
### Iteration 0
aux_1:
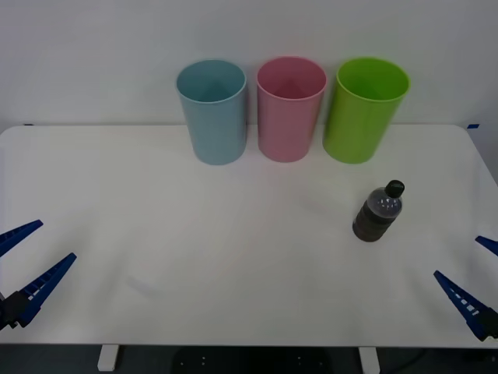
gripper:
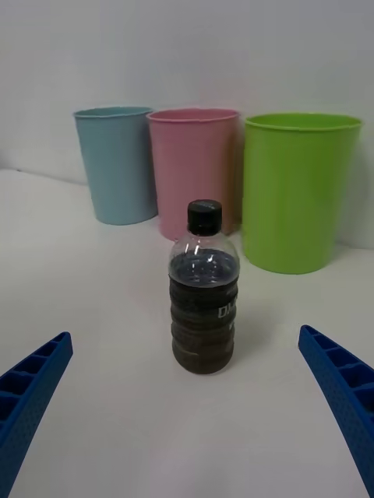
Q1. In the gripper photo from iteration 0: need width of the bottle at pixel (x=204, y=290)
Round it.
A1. 6 cm


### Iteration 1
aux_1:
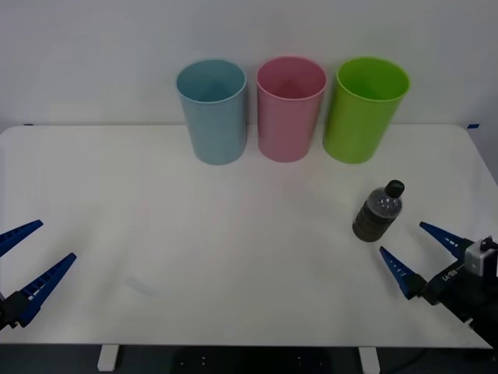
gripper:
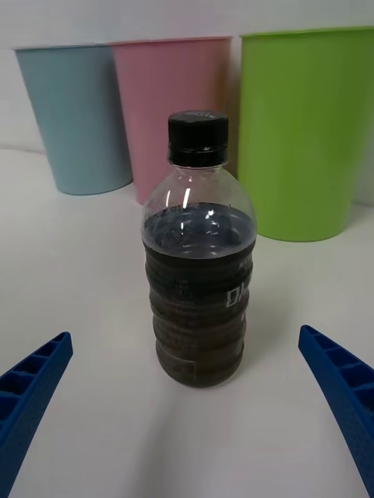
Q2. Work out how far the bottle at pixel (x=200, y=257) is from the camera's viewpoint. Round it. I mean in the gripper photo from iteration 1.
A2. 16 cm

